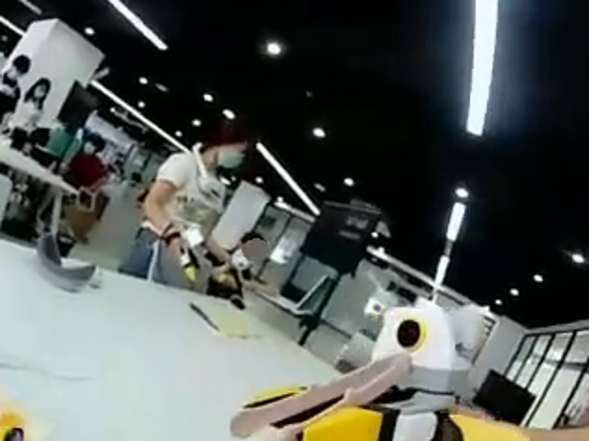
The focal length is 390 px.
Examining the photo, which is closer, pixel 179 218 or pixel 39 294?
pixel 39 294

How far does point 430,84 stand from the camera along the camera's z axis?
3.108m

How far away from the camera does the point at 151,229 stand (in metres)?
1.617

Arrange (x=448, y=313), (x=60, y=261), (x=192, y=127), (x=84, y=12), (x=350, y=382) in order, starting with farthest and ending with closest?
(x=192, y=127) > (x=84, y=12) > (x=60, y=261) > (x=448, y=313) > (x=350, y=382)

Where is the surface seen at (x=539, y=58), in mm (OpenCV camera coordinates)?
(1697, -1086, 2117)

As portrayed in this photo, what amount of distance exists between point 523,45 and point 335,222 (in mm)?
1772

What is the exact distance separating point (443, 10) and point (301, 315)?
2.195 m

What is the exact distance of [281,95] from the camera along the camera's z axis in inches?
176.49

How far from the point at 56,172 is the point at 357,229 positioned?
3.051 m

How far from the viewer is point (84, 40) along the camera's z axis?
179.56 inches

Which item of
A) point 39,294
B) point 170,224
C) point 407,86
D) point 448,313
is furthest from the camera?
point 407,86

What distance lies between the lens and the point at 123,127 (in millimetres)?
5309

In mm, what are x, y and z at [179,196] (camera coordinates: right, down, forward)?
(-498, -108, 1659)

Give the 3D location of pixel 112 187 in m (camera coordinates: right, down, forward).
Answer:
(-2.248, -0.442, 4.524)

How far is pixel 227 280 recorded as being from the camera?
198.2 cm

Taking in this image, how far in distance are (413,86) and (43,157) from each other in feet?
11.589

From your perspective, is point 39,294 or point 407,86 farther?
point 407,86

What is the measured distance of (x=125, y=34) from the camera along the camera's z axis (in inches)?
178.37

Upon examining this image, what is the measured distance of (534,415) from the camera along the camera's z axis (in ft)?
14.370

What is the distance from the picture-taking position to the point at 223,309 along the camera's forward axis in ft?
5.732

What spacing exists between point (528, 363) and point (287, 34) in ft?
19.403

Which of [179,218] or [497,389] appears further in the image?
[497,389]

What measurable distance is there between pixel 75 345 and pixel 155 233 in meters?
1.022
